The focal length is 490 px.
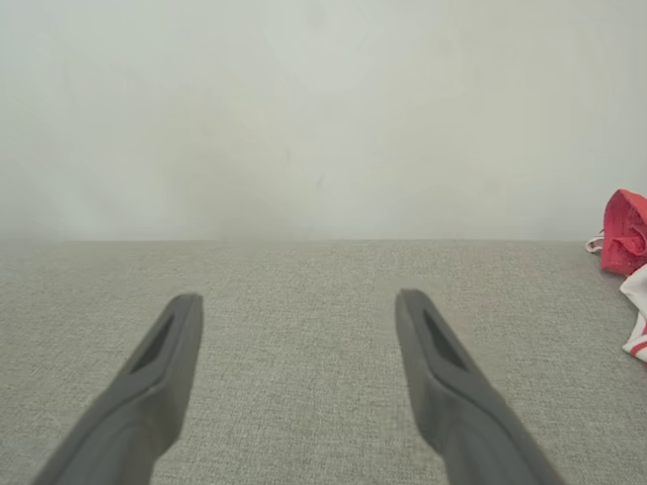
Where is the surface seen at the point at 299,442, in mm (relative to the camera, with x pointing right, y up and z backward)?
(-10, -86, -198)

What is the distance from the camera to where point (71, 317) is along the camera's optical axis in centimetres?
30.2

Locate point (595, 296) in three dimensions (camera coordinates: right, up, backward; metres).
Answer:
(0.167, -0.033, -0.292)

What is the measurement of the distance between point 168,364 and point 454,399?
5.1 centimetres

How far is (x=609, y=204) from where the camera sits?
1.151 ft

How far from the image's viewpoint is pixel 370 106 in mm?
506

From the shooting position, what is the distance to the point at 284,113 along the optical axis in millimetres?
522

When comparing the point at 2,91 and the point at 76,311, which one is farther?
the point at 2,91

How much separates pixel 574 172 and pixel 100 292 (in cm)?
45.9

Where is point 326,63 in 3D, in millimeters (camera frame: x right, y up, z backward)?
(3, 177, -496)

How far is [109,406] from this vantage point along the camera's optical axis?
0.253 feet

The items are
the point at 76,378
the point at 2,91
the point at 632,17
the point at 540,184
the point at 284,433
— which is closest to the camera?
the point at 284,433

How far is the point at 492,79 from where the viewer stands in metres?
0.479

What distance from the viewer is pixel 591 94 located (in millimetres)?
470

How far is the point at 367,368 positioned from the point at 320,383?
26 millimetres

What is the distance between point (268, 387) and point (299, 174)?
0.349 metres

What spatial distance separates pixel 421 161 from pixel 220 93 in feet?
0.736

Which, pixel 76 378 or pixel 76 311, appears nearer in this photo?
pixel 76 378

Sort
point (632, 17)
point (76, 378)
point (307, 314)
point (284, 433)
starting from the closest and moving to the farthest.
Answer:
point (284, 433) → point (76, 378) → point (307, 314) → point (632, 17)

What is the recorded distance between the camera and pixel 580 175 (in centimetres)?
50.0

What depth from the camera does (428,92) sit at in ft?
1.617

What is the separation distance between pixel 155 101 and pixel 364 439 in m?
0.461

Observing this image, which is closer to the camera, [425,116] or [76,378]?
[76,378]
